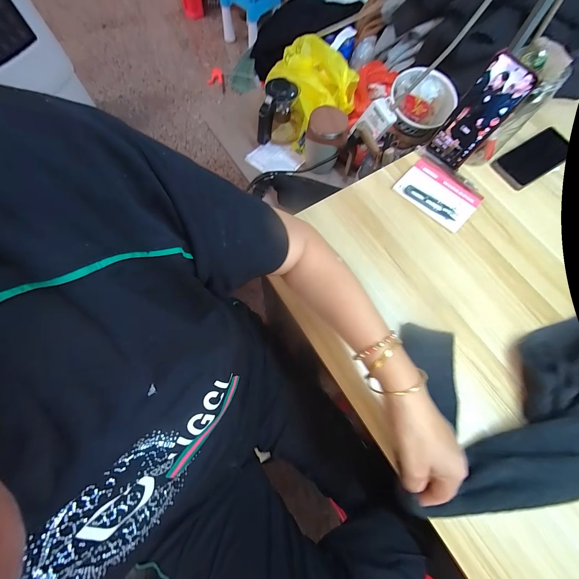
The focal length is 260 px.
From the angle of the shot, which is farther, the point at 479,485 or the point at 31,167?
the point at 479,485

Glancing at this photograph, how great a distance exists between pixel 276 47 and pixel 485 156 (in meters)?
0.889

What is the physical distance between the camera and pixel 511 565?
1.065 feet

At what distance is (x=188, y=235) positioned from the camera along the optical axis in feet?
0.584

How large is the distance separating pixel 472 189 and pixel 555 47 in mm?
203

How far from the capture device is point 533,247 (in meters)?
0.461

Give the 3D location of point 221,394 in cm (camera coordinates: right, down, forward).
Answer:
(-6.2, 9.5, 23.5)

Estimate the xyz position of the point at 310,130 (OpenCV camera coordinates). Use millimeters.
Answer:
(49, -368, 604)

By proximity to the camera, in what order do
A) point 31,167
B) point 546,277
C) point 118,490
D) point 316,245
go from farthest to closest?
point 546,277 > point 316,245 > point 118,490 > point 31,167

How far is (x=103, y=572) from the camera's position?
0.658 feet

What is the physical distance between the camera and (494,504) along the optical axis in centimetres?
30.3

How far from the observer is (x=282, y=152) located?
727mm

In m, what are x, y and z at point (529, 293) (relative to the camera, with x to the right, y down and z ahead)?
(0.402, 0.006, 0.438)

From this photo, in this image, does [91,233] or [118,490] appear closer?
[91,233]

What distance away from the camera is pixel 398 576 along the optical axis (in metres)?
0.342

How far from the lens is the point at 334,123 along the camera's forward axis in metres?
0.628

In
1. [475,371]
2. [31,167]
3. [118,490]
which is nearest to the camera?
[31,167]

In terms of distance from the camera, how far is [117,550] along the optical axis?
8.24 inches

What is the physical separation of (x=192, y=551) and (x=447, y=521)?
13.14 inches

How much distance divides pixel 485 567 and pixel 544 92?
65.8 centimetres

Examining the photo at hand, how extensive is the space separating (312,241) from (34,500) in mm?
291

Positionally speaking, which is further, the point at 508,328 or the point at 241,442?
the point at 508,328

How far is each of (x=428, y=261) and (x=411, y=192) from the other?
0.133 meters
